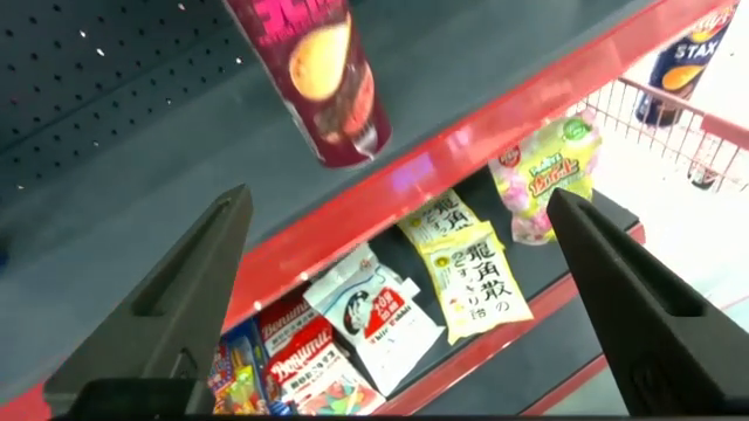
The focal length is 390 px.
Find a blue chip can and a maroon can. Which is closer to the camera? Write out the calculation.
Blue chip can: at (682, 60), depth ≈ 54.5 cm
Maroon can: at (300, 30), depth ≈ 21.6 cm
Depths: 21.6 < 54.5
Closer to the camera: maroon can
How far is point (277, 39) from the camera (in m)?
0.217
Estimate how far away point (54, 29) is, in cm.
38.9
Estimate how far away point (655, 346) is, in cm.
7.8
